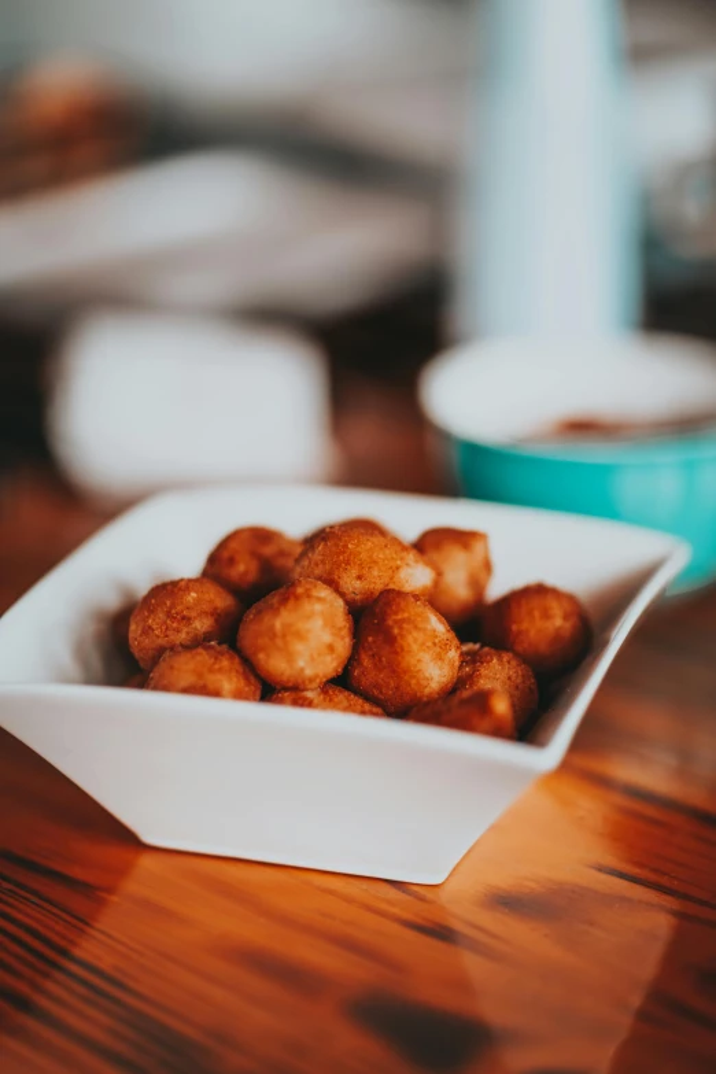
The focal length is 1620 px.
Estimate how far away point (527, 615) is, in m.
0.416
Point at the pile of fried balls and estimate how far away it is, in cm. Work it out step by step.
Position in the image: (358, 630)
Endpoints: (120, 617), (589, 642)
Size in the image = √((589 − 120)² + (642 − 617)²) = 470 px
Physical size ≈ 11.6 cm
Distance = focal length × physical size / size in the image = 1620 × 11.6 / 470 = 40.0 cm
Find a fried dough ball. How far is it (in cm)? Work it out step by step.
Position in the image: (364, 564)
Endpoints: (301, 554), (434, 576)
Size in the image = √((434 − 301)² + (576 − 554)²) = 135 px
Physical size ≈ 3.4 cm
Distance = focal length × physical size / size in the image = 1620 × 3.4 / 135 = 40.8 cm
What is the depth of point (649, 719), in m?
0.466
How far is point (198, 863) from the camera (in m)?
0.396
